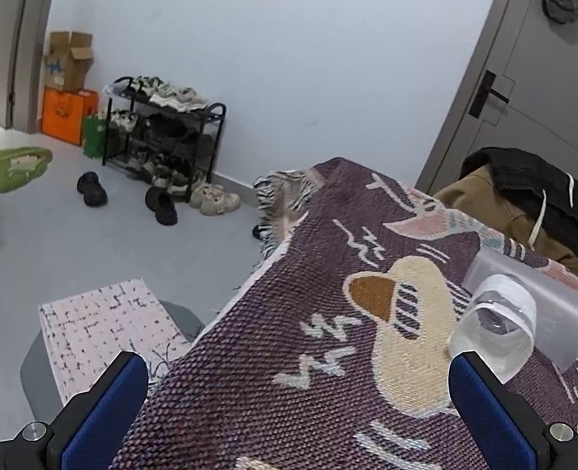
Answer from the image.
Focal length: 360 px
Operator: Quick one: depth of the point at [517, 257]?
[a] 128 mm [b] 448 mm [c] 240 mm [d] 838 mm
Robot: b
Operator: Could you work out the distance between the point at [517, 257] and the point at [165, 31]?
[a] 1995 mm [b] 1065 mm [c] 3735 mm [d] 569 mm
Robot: a
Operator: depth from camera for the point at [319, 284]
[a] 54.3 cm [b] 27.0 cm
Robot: b
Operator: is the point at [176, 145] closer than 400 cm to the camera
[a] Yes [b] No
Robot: a
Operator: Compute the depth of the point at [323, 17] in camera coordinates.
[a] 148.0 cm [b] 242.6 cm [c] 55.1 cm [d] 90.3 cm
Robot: a
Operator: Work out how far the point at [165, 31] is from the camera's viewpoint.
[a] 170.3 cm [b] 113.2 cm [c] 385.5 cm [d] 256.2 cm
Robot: a
